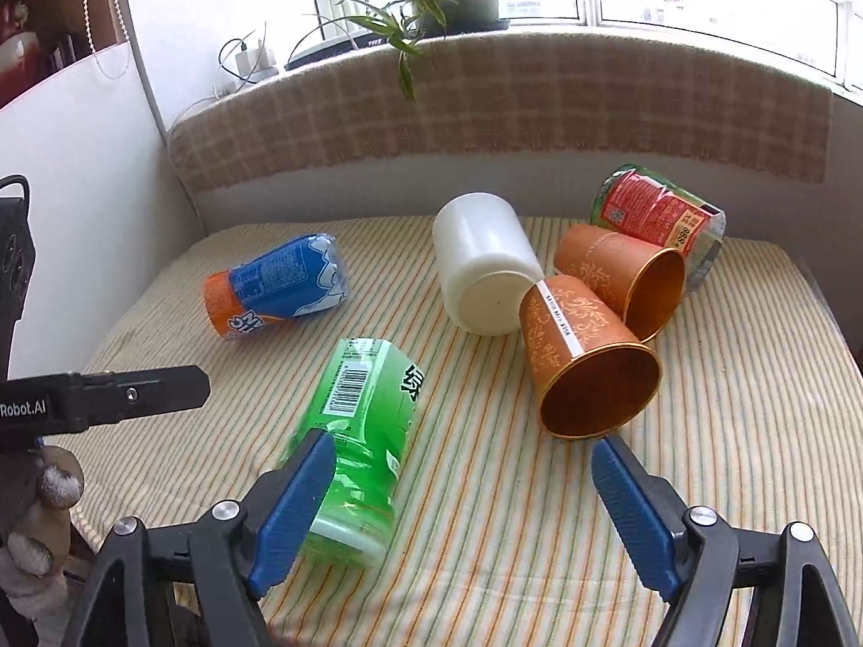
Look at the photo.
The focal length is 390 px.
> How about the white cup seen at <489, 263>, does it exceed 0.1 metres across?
No
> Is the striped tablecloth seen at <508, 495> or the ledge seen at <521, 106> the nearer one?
I'd say the striped tablecloth.
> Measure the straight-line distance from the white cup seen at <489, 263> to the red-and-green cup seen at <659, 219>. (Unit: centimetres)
approx 13.7 centimetres
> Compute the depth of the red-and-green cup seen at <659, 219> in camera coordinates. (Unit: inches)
10.0 inches, roughly.
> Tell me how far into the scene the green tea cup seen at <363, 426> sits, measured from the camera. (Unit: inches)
The depth is 7.0 inches.
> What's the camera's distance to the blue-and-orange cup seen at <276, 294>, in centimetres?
29.1 centimetres.
